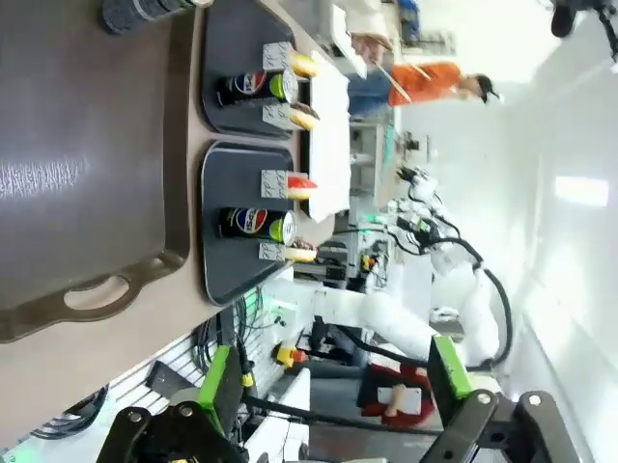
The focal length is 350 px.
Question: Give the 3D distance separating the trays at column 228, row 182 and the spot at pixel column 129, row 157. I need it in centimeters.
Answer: 21.1 centimeters

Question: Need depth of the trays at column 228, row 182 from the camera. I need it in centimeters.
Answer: 54.8 centimeters

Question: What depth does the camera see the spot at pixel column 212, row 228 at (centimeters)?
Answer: 51.8 centimeters

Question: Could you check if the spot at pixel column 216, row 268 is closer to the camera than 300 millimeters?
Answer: No

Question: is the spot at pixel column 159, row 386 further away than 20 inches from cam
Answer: Yes

